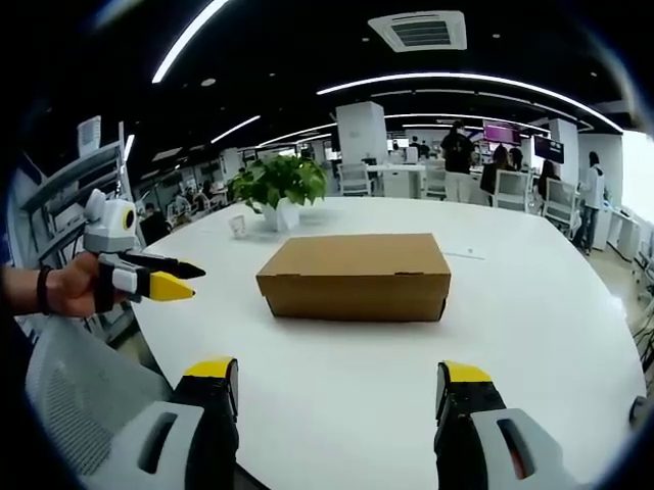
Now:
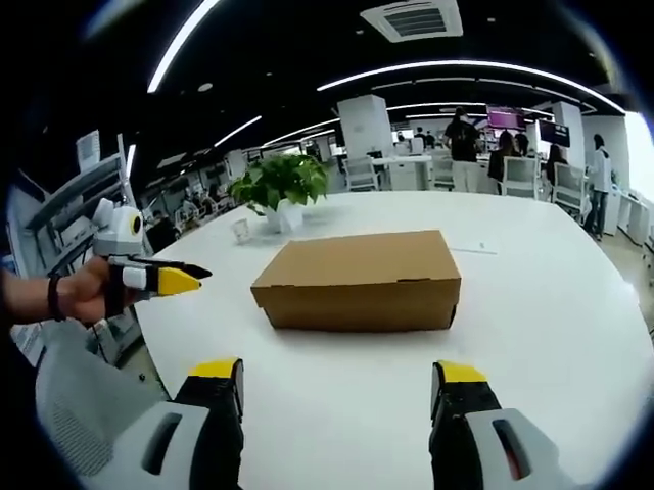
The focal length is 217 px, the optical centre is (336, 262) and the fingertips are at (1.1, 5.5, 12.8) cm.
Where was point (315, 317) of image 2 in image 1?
[316, 307]
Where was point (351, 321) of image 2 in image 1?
[349, 311]
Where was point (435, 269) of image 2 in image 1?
[428, 266]
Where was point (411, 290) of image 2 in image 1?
[406, 283]
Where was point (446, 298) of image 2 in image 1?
[437, 292]
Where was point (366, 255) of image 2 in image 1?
[365, 251]
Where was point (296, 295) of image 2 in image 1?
[299, 285]
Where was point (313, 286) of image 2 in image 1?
[317, 276]
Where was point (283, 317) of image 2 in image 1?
[284, 306]
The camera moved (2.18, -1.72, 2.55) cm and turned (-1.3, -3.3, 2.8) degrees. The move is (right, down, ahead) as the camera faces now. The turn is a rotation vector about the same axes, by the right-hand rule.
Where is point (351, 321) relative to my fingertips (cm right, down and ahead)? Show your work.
Match in image 1: (349, 311)
Lens distortion: small
Corrected for the turn = (349, 311) rotated by (1.3, 3.3, -2.8) degrees = (364, 305)
Parallax in y = 305 - 321 = -16 px
Pixels from centre = 305 - 262 = 43 px
Depth = (focal length * move down - pixels from centre * move ahead) / parallax = (217 * (-1.72) - 43 * 2.55) / (-16) = (-373.24 - 109.65) / (-16) = -482.89 / (-16) = 30.2 cm
Right of the camera ~ 2.0 cm
Down from the camera ~ 8.4 cm
Offset = (right, down, depth) - fingertips = (2.0, 8.4, 30.2) - (1.1, 5.5, 12.8) = (0.9, 2.9, 17.4) cm
Would closing now pinch that exact spot? no
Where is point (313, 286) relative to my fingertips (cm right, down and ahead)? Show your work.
Match in image 1: (317, 276)
Lens distortion: small
Corrected for the turn = (317, 276) rotated by (1.3, 3.3, -2.8) degrees = (330, 272)
Parallax in x = 330 - 313 = 17 px
Pixels from centre = 330 - 336 = -6 px
Depth = (focal length * move right - pixels from centre * move ahead) / parallax = (217 * 2.18 - (-6) * 2.55) / 17 = (473.06 - (-15.3)) / 17 = 488.36 / 17 = 28.7 cm
Right of the camera ~ -3.2 cm
Down from the camera ~ 3.2 cm
Offset = (right, down, depth) - fingertips = (-3.2, 3.2, 28.7) - (1.1, 5.5, 12.8) = (-4.3, -2.3, 15.9) cm
Would closing now pinch that exact spot? no
